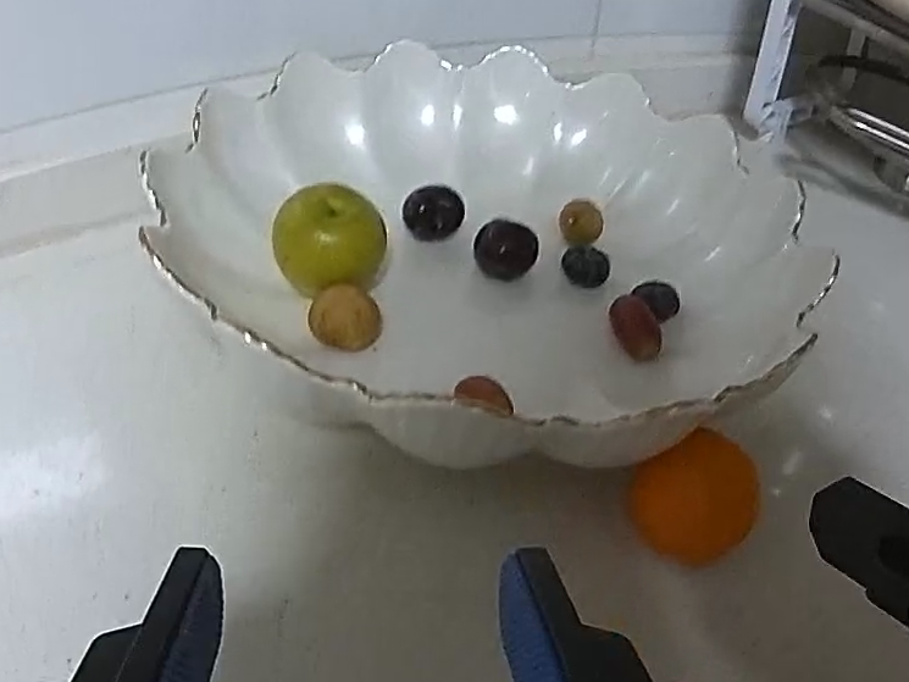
[request] Give me the width of the green apple, please.
Options: 0.046 meters | 0.206 meters | 0.022 meters | 0.098 meters
[reply] 0.046 meters
[request] How distant is the white scalloped plate at 704,215 from the green apple at 331,237?
Options: 0.342 meters | 0.098 meters | 0.183 meters
[reply] 0.183 meters
